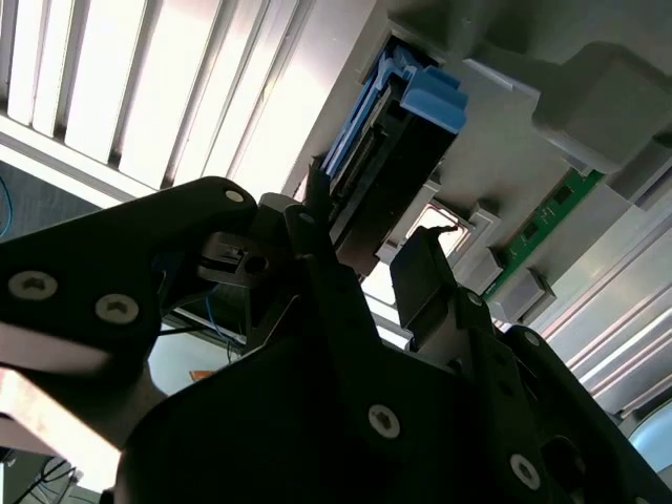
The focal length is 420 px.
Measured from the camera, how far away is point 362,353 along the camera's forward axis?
7.5 cm

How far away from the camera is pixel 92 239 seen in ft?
0.246

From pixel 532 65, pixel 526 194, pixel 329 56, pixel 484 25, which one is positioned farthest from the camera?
pixel 526 194

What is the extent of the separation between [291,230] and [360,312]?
34mm

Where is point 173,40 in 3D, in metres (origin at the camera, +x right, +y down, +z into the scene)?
(-0.097, -0.127, 0.249)

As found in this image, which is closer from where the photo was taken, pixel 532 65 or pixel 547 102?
pixel 547 102

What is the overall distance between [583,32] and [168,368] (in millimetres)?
1444

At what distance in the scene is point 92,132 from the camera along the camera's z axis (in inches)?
11.20

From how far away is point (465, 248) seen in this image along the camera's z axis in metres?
0.284

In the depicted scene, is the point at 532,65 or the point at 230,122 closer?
the point at 532,65

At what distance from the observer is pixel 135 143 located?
0.286 metres

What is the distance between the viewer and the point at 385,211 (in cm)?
12.8

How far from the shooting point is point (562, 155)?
25.6 cm

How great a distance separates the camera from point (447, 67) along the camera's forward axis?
9.31 inches

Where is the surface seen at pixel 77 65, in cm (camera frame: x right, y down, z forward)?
(-16.4, -11.7, 26.2)

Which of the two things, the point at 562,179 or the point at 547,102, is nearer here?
the point at 547,102

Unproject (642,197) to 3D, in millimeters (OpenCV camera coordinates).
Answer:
(183, -31, 245)

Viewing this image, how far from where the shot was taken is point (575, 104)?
11.6 cm

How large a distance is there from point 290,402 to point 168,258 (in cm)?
4.5

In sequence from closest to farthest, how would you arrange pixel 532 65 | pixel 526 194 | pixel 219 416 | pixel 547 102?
pixel 219 416
pixel 547 102
pixel 532 65
pixel 526 194

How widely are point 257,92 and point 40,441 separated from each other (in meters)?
0.233

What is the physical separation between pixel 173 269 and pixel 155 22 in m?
0.214

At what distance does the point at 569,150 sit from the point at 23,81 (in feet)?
1.056
